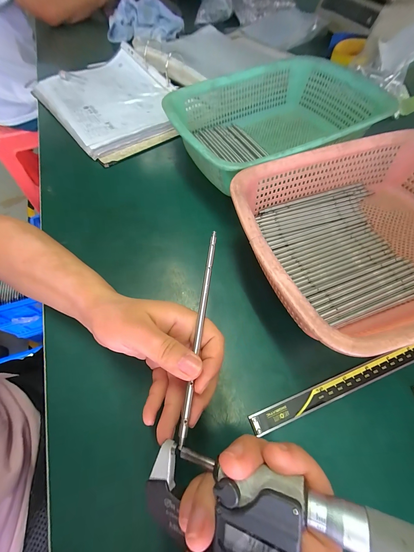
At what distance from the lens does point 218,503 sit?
0.385 ft

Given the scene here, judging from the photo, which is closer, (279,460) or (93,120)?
(279,460)

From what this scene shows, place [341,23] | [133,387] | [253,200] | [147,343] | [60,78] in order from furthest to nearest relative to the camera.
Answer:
[341,23] → [60,78] → [253,200] → [133,387] → [147,343]

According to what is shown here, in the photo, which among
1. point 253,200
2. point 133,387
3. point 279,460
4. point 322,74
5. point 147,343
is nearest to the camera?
point 279,460

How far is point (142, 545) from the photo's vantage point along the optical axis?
0.17 metres

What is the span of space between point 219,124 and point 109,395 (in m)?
0.45

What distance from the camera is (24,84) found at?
744 mm

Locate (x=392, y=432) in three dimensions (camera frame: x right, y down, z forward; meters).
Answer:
(0.159, 0.134, 0.191)

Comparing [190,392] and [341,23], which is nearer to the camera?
[190,392]

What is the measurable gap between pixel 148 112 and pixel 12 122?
0.76 m

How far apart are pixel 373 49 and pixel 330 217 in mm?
464

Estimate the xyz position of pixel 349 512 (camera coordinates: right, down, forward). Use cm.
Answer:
(6.5, 10.8, 10.2)

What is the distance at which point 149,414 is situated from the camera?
169mm

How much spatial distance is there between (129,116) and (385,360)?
1.775 ft

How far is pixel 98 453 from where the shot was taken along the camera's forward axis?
0.637 ft

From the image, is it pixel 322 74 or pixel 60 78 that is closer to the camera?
pixel 322 74

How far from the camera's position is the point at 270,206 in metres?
0.30

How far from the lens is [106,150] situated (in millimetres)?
379

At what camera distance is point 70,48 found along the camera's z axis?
651mm

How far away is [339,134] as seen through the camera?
0.911 feet

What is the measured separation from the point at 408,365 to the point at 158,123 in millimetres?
506

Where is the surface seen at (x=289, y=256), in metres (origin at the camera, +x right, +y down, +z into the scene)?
(0.100, -0.024, 0.270)

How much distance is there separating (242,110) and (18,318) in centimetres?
89.7
